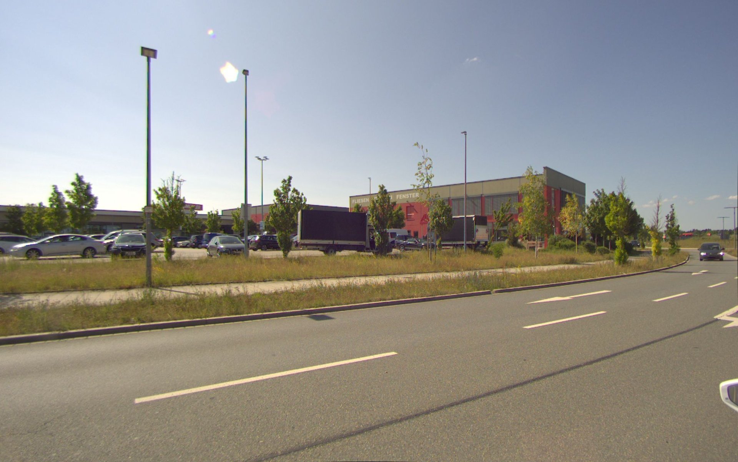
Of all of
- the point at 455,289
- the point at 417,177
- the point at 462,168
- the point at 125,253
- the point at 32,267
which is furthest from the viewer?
the point at 462,168

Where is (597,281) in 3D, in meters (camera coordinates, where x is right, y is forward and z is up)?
(8.89, 14.88, -1.78)

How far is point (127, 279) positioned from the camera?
38.2 feet

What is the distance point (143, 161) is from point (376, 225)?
1726cm

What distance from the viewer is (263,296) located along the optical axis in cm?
1031

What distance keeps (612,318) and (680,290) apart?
670 centimetres

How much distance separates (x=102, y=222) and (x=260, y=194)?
4627 cm

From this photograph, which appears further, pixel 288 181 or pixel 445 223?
pixel 445 223

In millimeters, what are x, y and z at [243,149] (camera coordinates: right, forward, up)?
(-7360, 21764, 4655)

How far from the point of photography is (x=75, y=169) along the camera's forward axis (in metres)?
29.2

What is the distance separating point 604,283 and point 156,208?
773 inches

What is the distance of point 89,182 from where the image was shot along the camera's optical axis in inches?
1178

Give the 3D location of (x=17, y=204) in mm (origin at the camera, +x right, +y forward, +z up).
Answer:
(-55115, 58773, 4424)

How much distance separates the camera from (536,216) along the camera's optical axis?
1160 inches

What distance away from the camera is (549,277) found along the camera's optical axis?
14934mm

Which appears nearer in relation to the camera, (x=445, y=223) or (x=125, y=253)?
(x=125, y=253)

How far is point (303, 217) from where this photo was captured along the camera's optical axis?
27796 mm

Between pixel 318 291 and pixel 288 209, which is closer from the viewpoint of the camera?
pixel 318 291

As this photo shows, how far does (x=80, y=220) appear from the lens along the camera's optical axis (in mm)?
29213

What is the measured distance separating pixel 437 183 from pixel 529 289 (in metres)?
63.1

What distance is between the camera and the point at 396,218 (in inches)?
2178

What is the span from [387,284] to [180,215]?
510 inches

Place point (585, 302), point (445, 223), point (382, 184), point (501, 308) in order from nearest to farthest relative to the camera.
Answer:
point (501, 308), point (585, 302), point (382, 184), point (445, 223)
